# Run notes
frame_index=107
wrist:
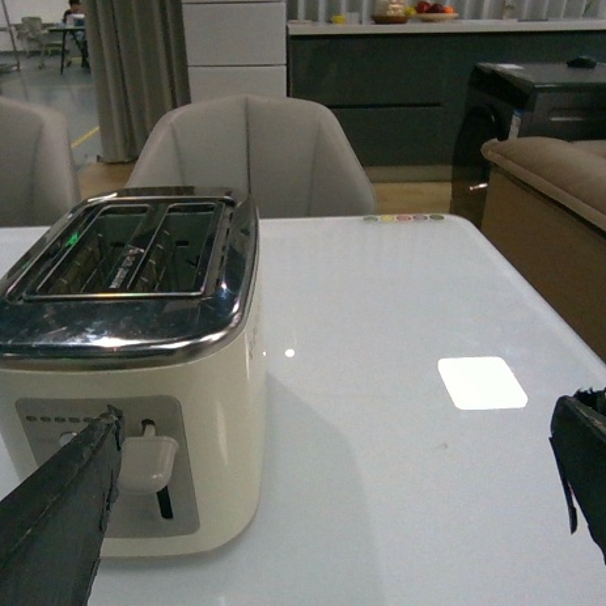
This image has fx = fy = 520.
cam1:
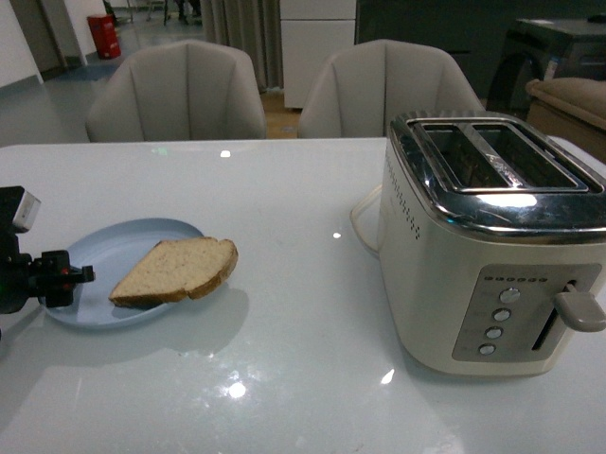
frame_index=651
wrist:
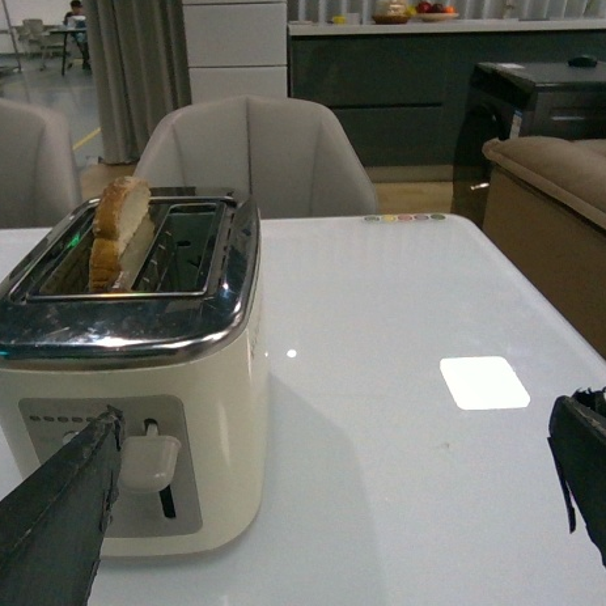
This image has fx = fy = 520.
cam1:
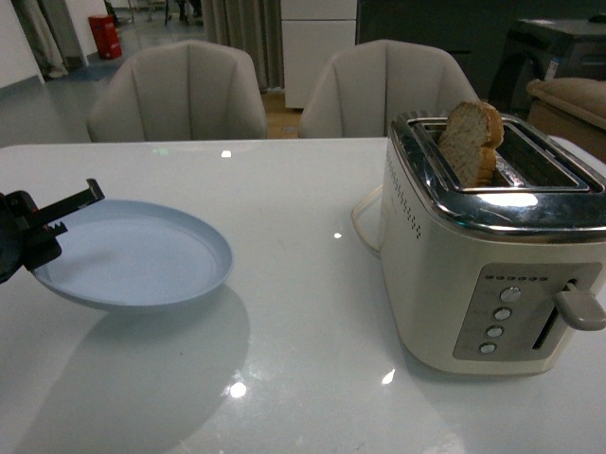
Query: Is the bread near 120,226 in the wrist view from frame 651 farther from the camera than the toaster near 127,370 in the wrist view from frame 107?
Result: Yes
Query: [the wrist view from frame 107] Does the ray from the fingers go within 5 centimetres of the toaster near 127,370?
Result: No
